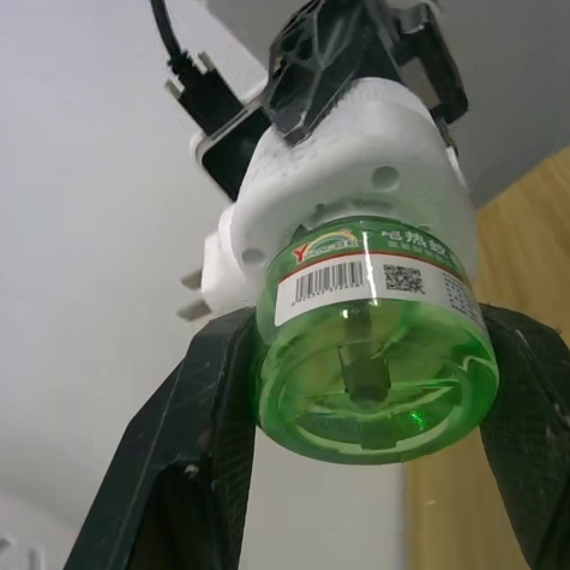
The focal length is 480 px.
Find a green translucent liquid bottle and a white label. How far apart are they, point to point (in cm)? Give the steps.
Green translucent liquid bottle: at (378, 369), depth: about 7.4 cm
White label: at (357, 276), depth: about 7.2 cm
Difference across the image: about 1.5 cm
Depth difference = 7.4 - 7.2 = 0.2 cm
Straight-line distance = sqrt(difference across the image^2 + depth difference^2) = sqrt(1.5^2 + 0.2^2) = 1.5 cm
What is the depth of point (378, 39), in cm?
11.3
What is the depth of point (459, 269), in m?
0.083
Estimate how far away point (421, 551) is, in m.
0.356
